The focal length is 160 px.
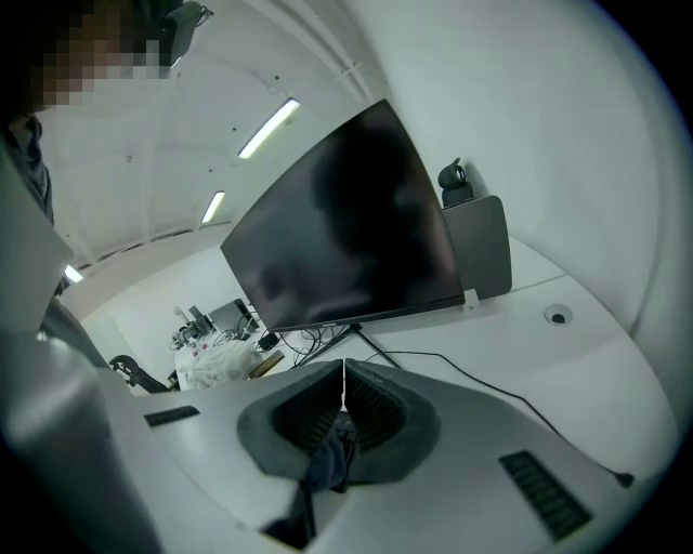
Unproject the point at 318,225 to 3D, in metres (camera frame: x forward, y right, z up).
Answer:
(0.303, -0.055, 0.099)

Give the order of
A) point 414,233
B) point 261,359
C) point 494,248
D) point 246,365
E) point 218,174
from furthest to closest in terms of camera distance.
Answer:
1. point 218,174
2. point 261,359
3. point 246,365
4. point 494,248
5. point 414,233

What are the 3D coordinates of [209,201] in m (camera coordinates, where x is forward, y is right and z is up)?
(3.131, -3.416, 1.866)

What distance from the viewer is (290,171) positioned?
28.0cm

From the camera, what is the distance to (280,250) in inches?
14.49

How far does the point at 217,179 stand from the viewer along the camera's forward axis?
2.633 meters

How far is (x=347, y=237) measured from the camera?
291mm

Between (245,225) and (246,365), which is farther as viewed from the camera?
(246,365)

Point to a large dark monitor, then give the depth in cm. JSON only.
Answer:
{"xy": [347, 222], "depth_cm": 27.9}

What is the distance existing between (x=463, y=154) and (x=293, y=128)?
123.40 inches

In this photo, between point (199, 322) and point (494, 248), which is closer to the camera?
point (494, 248)

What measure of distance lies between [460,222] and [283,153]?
12.687 feet

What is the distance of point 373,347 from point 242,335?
980 millimetres

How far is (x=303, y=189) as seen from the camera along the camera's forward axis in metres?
0.285

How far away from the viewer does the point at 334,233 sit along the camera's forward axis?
0.975ft

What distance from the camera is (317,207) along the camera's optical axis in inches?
11.35

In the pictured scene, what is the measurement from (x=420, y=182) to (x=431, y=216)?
5.4 cm

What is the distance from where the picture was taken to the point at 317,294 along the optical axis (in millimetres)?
379
